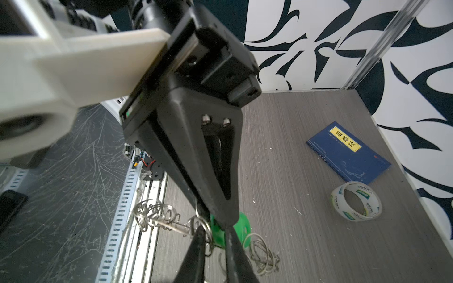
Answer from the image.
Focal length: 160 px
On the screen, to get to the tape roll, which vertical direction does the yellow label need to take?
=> Down
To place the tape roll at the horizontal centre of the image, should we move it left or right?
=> Left
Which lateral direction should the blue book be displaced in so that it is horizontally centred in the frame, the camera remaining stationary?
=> Left
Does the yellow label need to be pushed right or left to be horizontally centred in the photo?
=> Left
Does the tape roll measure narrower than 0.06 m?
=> Nope
